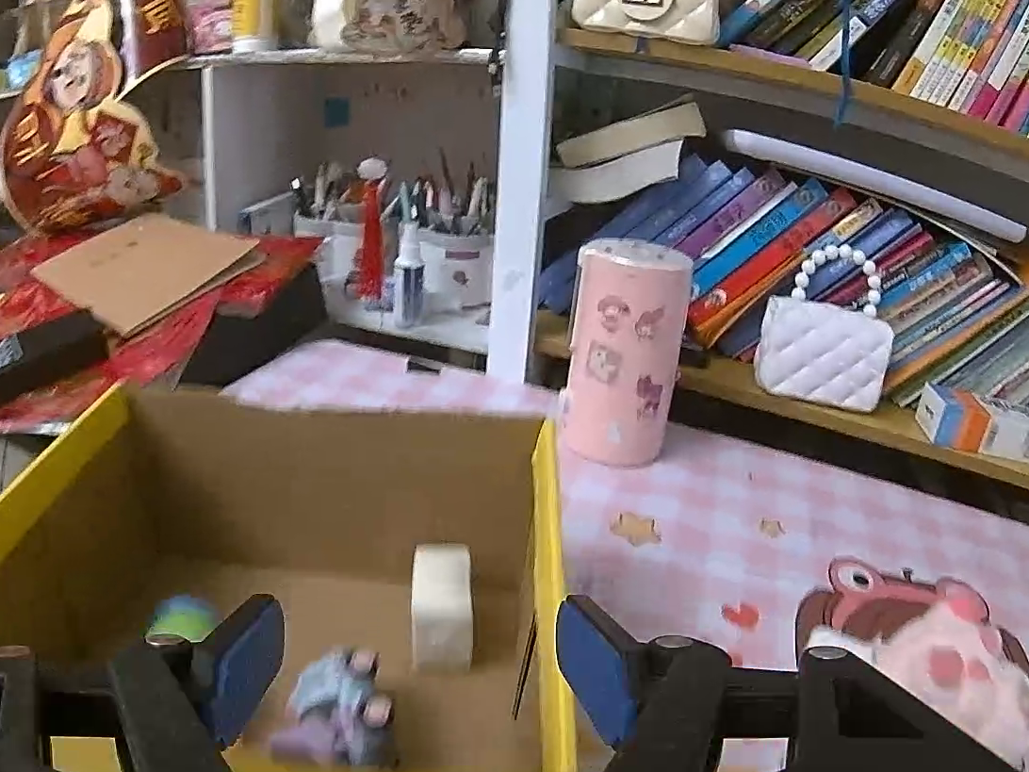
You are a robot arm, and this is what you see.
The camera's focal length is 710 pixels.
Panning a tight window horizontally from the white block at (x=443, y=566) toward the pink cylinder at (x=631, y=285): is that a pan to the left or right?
Right.

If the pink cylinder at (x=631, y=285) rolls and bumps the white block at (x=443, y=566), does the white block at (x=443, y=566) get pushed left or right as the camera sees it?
Left.

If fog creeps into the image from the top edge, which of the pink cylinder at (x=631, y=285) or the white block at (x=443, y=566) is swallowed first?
The pink cylinder.

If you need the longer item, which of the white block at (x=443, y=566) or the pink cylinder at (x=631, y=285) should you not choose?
The white block.

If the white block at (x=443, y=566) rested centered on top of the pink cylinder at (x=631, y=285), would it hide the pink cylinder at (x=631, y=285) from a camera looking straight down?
No.

